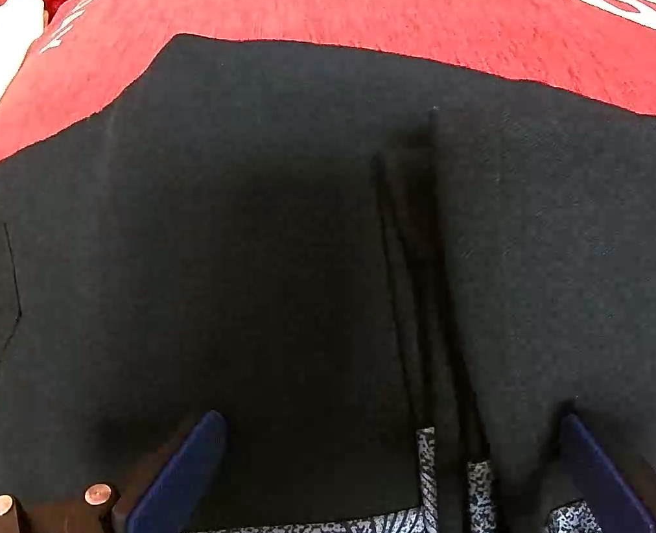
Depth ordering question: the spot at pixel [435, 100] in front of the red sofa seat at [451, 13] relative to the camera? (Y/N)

Y

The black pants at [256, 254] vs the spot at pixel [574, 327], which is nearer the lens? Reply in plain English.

Of the black pants at [256, 254] and the spot at pixel [574, 327], the lower depth value goes to the spot at pixel [574, 327].

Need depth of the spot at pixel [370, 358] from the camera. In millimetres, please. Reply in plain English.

Looking through the camera, the spot at pixel [370, 358] is about 111mm away.

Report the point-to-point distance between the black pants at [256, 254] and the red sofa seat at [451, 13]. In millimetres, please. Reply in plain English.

The Euclidean distance from the black pants at [256, 254] to the red sofa seat at [451, 13] measures 174mm.

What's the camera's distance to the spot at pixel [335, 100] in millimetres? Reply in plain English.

The spot at pixel [335, 100] lies at roughly 136mm from the camera.

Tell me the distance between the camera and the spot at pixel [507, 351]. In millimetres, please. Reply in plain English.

The spot at pixel [507, 351] appears at a camera distance of 100mm.

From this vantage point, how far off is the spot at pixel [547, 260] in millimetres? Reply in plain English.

In this image, the depth of the spot at pixel [547, 260] is roughly 101mm.

